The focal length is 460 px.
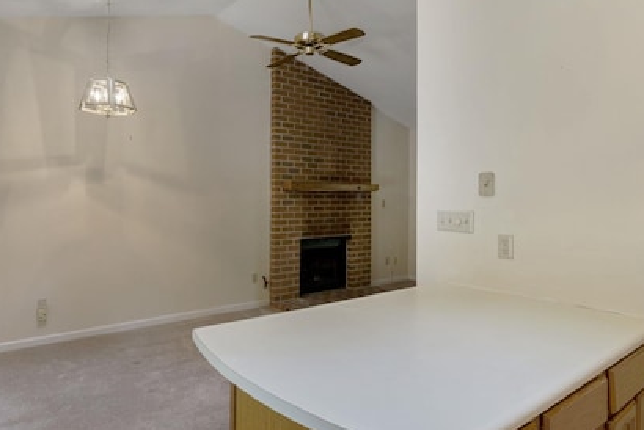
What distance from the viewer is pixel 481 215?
85.5 inches

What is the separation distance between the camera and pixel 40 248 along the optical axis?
357cm

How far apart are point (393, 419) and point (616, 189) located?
139 centimetres

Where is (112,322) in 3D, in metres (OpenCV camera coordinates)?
(-1.92, 0.98, 4.01)

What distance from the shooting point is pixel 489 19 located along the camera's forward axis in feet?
6.91

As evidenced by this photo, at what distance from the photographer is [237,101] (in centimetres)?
478

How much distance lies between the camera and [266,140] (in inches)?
199

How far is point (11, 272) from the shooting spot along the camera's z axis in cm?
344

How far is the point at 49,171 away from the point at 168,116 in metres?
1.21

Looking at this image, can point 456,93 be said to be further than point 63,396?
No

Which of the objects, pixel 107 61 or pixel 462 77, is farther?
pixel 107 61

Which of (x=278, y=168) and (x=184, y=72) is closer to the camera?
(x=184, y=72)

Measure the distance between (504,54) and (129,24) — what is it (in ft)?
10.9

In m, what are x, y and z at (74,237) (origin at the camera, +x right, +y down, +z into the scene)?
(-2.16, 0.20, 3.75)

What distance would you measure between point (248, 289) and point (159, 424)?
97.8 inches

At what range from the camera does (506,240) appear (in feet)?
6.88

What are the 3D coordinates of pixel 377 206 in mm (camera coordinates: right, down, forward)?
(709, -130, 6365)

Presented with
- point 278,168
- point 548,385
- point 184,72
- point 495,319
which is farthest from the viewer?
point 278,168

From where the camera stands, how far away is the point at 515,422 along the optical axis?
95cm

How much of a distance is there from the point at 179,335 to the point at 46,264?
130 centimetres

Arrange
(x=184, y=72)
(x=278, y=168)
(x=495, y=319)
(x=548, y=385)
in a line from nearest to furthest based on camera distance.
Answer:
(x=548, y=385)
(x=495, y=319)
(x=184, y=72)
(x=278, y=168)

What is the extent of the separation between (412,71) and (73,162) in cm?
337

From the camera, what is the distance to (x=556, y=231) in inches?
77.3
